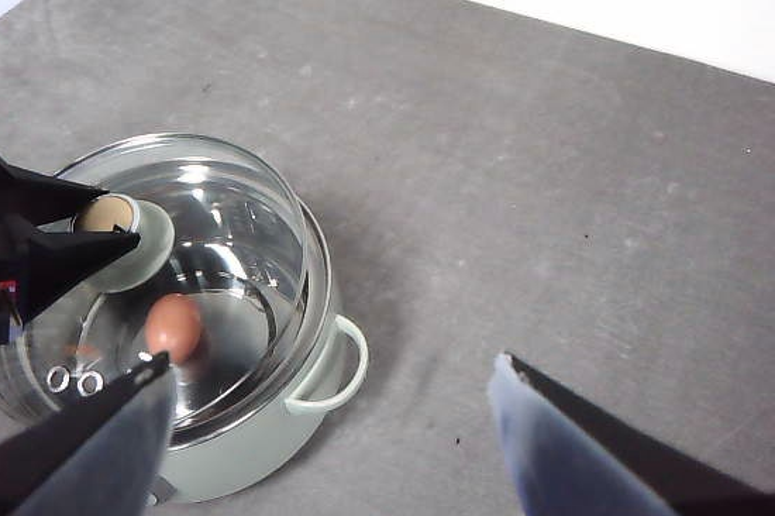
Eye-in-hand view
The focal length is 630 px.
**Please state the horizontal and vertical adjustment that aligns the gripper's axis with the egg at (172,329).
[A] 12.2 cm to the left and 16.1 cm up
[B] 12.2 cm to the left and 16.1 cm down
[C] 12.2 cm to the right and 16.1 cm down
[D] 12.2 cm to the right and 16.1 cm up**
[B]

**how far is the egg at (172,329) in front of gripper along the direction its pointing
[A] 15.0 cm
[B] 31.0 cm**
[B]

